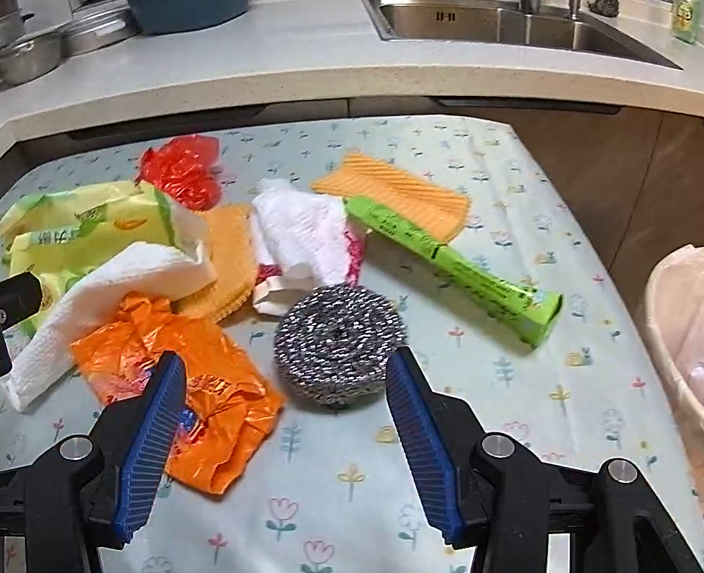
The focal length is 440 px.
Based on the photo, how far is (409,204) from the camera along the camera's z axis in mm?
370

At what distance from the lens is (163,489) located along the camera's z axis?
0.215 metres

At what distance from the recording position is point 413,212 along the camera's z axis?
363 mm

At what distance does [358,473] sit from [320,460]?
2.2 cm

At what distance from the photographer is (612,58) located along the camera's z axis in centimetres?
55.4

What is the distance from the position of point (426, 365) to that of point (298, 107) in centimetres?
38.6

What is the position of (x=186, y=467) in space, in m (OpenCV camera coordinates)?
(-0.083, 0.097, 0.210)

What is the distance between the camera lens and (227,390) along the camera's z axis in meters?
0.236

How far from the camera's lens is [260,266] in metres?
0.287

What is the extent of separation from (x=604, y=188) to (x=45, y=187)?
32.66 inches

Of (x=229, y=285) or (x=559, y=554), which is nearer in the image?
(x=559, y=554)

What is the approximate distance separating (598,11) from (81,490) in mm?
1264

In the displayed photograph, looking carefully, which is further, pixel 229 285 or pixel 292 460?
pixel 229 285

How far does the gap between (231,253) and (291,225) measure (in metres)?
0.050

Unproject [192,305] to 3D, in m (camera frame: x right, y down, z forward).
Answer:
(-0.108, 0.014, 0.291)

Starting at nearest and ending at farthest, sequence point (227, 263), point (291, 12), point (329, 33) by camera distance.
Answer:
point (227, 263)
point (329, 33)
point (291, 12)

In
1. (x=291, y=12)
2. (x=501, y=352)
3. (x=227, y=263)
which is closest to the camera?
(x=501, y=352)

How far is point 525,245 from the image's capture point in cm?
34.9

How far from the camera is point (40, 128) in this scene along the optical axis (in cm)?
49.6

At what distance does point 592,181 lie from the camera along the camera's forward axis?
0.630 m

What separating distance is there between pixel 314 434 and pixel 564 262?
23.5 cm

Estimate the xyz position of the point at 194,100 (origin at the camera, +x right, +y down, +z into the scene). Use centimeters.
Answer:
(-19.3, -23.2, 50.0)

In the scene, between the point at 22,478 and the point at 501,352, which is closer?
the point at 22,478
